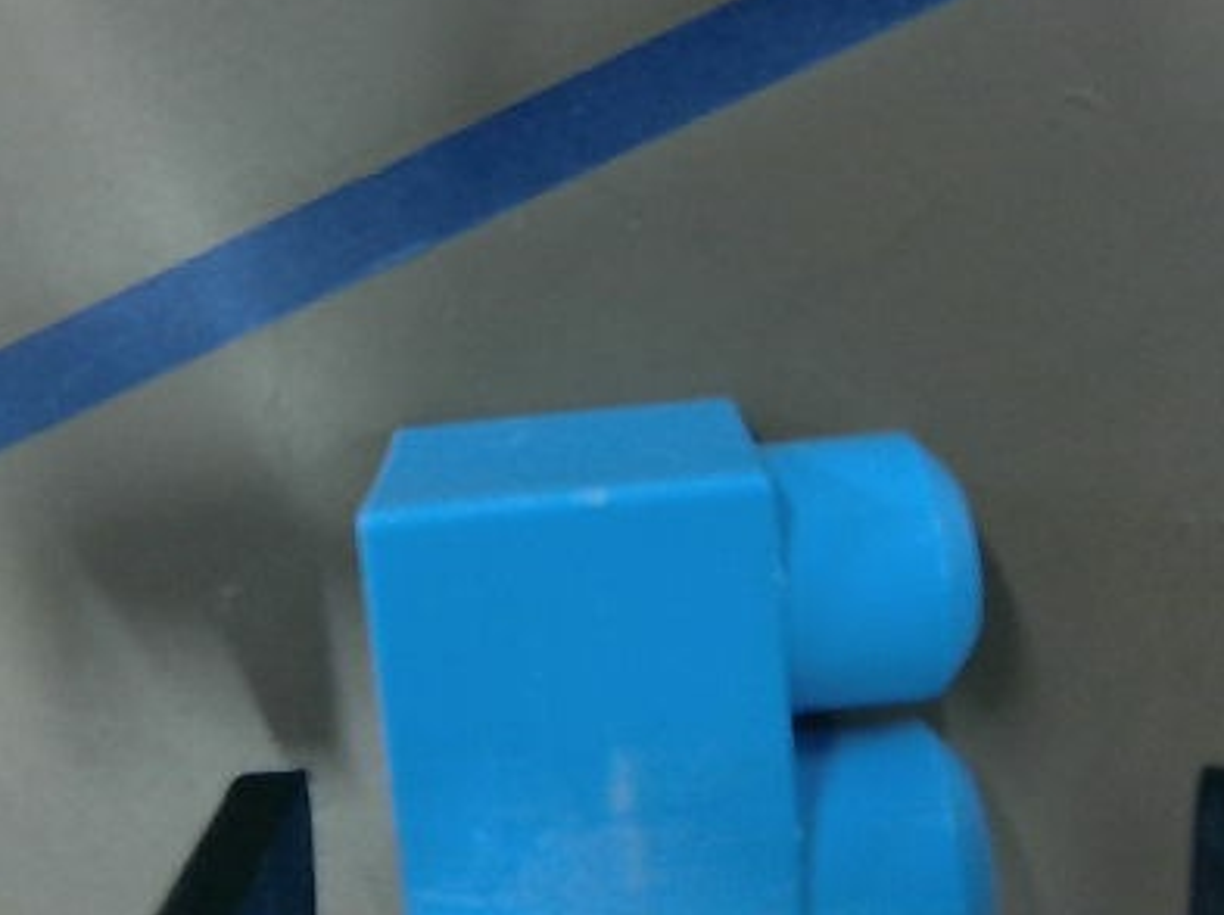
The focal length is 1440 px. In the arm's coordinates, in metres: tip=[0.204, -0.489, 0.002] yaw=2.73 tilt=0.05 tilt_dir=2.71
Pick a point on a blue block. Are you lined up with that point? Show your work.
Blue block: pixel (577, 711)
Spot straight below the gripper: (762, 797)
Offset right in the picture: about -0.019 m
Offset up in the picture: about 0.022 m
Picture right, in the arm's axes = (cos(yaw), sin(yaw)) = (cos(2.73), sin(2.73)) = (-0.916, 0.400)
Picture up, in the arm's axes = (-sin(yaw), cos(yaw)) = (-0.400, -0.916)
Move = offset right * picture right + offset up * picture up = -0.019 * (-0.916, 0.400) + 0.022 * (-0.400, -0.916) = (0.009, -0.028) m
Goal = tip + move = (0.204, -0.489) + (0.009, -0.028) = (0.213, -0.517) m
Length of the move = sqrt(0.009^2 + (-0.028)^2) = 0.029 m
Lined up (within 0.02 m)? 0.029 >= 0.02, so no
